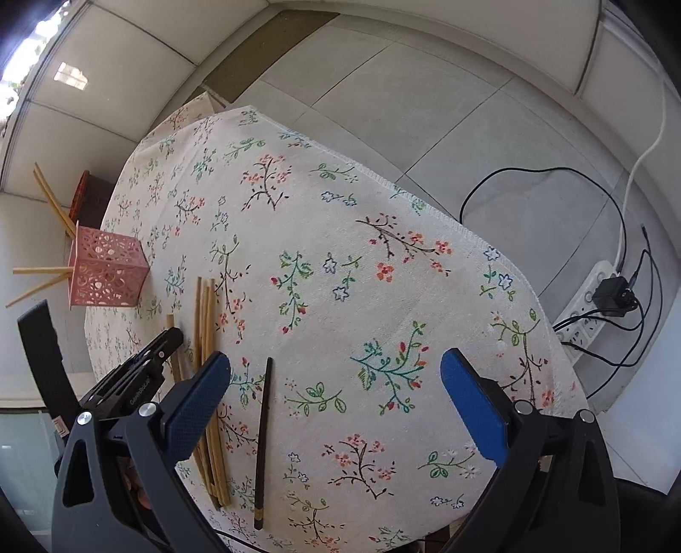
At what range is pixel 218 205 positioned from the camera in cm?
21.2

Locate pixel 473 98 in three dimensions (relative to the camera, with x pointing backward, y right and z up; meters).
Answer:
(-0.364, 0.267, 0.356)

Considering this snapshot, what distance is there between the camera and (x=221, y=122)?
235 mm

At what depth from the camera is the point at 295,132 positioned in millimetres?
224

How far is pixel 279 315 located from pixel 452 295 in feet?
0.363

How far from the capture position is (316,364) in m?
0.160

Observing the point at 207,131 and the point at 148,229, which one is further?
the point at 148,229

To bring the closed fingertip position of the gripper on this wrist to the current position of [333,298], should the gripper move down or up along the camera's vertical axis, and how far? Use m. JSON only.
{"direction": "up", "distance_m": 0.026}

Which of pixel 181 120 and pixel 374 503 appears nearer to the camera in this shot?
pixel 374 503

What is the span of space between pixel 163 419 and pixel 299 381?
109mm

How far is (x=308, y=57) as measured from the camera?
1.770ft

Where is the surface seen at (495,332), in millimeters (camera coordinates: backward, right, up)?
(-122, 86, -28)

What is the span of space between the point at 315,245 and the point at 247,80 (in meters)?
0.829

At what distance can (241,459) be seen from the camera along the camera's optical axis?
0.182m

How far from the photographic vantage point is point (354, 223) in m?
0.158

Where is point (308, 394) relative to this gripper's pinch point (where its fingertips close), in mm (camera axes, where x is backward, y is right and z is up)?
(-31, -19, -38)

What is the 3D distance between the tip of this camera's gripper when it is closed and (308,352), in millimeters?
39

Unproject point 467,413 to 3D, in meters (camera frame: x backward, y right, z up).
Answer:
(-0.083, 0.051, -0.051)

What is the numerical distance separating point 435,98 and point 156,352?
582mm

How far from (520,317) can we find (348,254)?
0.363ft

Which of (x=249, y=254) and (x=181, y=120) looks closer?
(x=249, y=254)

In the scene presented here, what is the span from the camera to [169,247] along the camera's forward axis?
24.2 cm

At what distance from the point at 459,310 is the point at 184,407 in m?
0.134

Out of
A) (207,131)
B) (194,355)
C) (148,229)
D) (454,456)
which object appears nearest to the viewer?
(454,456)

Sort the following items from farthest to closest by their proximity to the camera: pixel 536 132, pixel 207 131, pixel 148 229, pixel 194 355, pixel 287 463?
1. pixel 536 132
2. pixel 148 229
3. pixel 207 131
4. pixel 194 355
5. pixel 287 463

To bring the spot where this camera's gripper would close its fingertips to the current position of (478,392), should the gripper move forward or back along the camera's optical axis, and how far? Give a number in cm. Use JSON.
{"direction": "back", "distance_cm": 5.2}

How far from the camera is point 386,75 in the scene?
441mm
